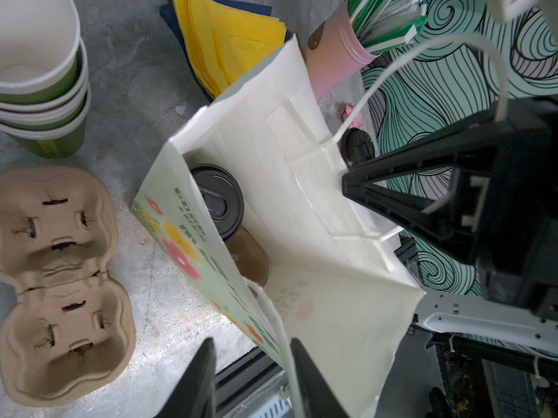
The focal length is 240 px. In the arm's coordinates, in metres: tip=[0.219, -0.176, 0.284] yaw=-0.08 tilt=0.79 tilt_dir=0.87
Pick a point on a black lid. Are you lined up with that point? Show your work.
Black lid: at (218, 185)
Going straight down, the gripper lands at: (148, 282)
Gap right in the image ≈ 0.045 m
Gap up in the image ≈ 0.105 m
Image right, in the arm's axes = (cos(yaw), sin(yaw)) = (cos(-0.08), sin(-0.08)) = (0.997, -0.080)
Image up, in the arm's axes = (-sin(yaw), cos(yaw)) = (0.080, 0.997)
Move = gap right · image right + gap up · image up = 0.045 · (0.997, -0.080) + 0.105 · (0.080, 0.997) = (0.053, 0.101) m
Goal = tip + move = (0.219, -0.176) + (0.053, 0.101) = (0.272, -0.075) m
Distance to move = √(0.053² + 0.101²) = 0.114 m
Lined up (within 0.02 m)? 0.114 ≥ 0.02, so no
